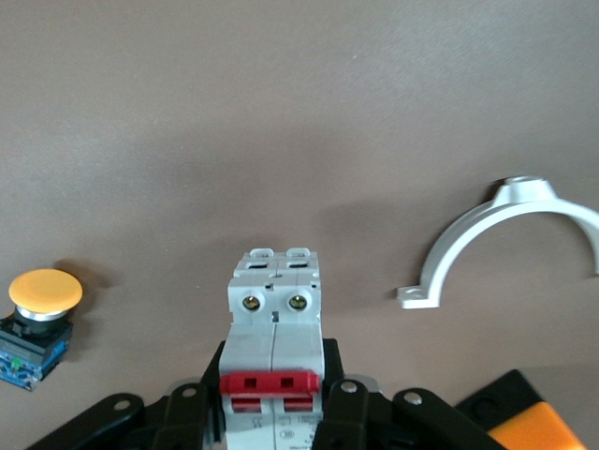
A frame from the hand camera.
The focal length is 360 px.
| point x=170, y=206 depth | 23 centimetres. |
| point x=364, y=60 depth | 20 centimetres. |
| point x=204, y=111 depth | 21 centimetres. |
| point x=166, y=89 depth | 21 centimetres. |
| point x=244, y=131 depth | 22 centimetres. |
